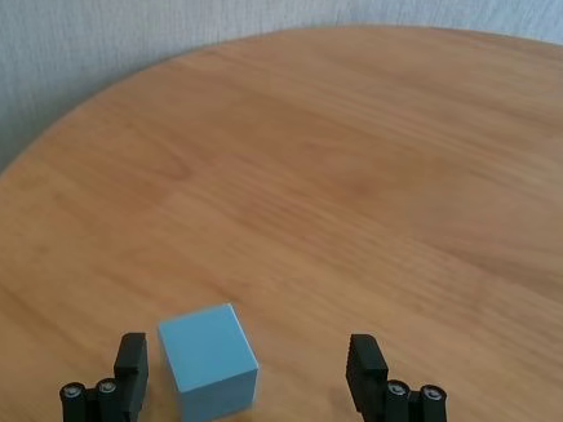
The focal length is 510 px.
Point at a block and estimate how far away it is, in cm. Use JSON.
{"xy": [212, 363], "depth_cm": 18.0}
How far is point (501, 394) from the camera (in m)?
0.20
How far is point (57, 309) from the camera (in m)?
0.23
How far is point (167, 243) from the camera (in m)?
0.27
